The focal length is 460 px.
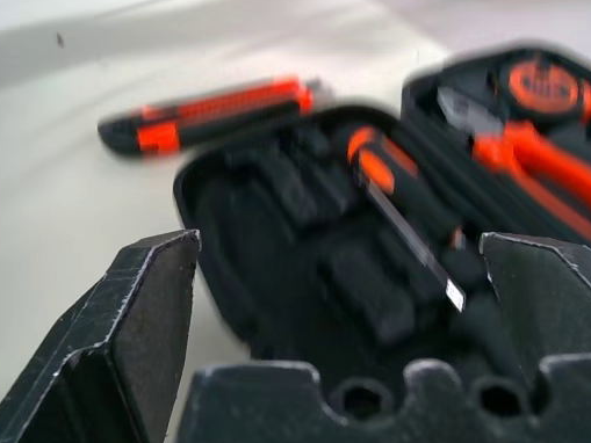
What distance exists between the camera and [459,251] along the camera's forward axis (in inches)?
8.48

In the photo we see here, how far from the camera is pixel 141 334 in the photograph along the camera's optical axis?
6.7 centimetres

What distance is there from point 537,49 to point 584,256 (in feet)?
1.027

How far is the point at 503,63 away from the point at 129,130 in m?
0.252

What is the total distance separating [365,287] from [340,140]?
0.340 feet

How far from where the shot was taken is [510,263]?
88 mm

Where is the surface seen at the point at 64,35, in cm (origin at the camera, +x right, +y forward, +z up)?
(-18.9, 38.3, 15.3)

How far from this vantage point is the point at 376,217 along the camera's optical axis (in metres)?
0.242

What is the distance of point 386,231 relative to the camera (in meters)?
0.229

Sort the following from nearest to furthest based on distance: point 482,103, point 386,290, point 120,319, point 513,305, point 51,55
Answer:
1. point 120,319
2. point 513,305
3. point 386,290
4. point 482,103
5. point 51,55

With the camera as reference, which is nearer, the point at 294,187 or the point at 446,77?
the point at 294,187

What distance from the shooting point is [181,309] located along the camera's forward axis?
90 mm

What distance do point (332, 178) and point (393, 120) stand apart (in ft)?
0.186

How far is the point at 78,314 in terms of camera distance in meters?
0.064

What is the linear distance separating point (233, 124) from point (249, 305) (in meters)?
0.142

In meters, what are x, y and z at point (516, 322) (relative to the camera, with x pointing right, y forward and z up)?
(0.042, 0.086, -0.020)

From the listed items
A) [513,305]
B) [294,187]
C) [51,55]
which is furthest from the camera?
[51,55]

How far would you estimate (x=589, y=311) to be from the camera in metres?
0.064

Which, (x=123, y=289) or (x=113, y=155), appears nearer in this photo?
(x=123, y=289)

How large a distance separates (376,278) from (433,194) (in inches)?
2.55

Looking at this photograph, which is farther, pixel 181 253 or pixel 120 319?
pixel 181 253

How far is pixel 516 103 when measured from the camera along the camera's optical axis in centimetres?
28.2

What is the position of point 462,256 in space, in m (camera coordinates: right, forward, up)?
(0.079, 0.213, -0.017)
